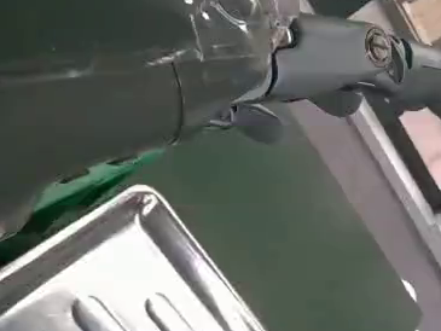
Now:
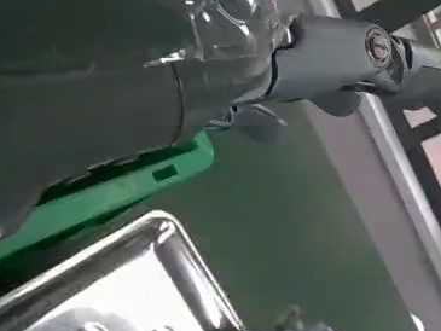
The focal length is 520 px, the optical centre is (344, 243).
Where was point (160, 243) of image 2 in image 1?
[144, 215]
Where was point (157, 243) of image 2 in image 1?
[142, 215]
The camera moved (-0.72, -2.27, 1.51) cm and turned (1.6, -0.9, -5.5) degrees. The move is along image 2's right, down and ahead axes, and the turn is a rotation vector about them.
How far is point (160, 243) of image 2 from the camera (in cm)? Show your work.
Same point in image 1: (144, 215)
Lens distortion: small
Without the rotation = (144, 215) rotated by (-1.6, 0.9, 5.5) degrees = (156, 211)
Parallax in y = 211 - 243 = -32 px
Pixels from centre = 211 - 243 = -32 px
Depth = (focal length * move down - pixels from centre * move ahead) / parallax = (520 * (-2.27) - (-32) * 1.51) / (-32) = (-1180.4 - (-48.32)) / (-32) = -1132.08 / (-32) = 35.4 cm
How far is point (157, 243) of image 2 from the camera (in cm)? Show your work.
Same point in image 1: (142, 215)
Lens distortion: small
Without the rotation = (142, 215) rotated by (-1.6, 0.9, 5.5) degrees = (155, 211)
Parallax in y = 211 - 243 = -32 px
Pixels from centre = 211 - 243 = -32 px
Depth = (focal length * move down - pixels from centre * move ahead) / parallax = (520 * (-2.27) - (-32) * 1.51) / (-32) = (-1180.4 - (-48.32)) / (-32) = -1132.08 / (-32) = 35.4 cm
